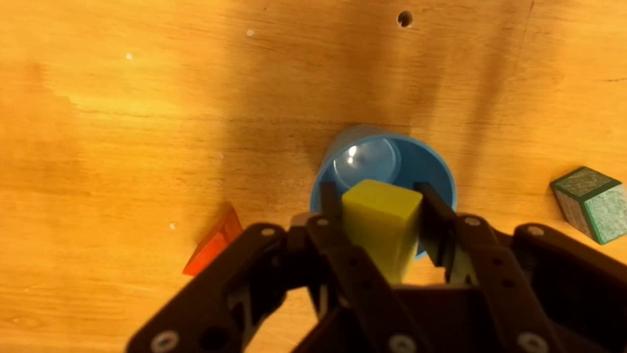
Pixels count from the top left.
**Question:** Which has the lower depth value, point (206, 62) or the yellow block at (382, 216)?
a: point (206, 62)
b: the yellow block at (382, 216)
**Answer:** b

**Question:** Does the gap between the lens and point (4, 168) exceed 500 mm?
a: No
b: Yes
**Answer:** a

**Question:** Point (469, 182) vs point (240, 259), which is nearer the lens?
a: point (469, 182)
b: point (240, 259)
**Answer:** b

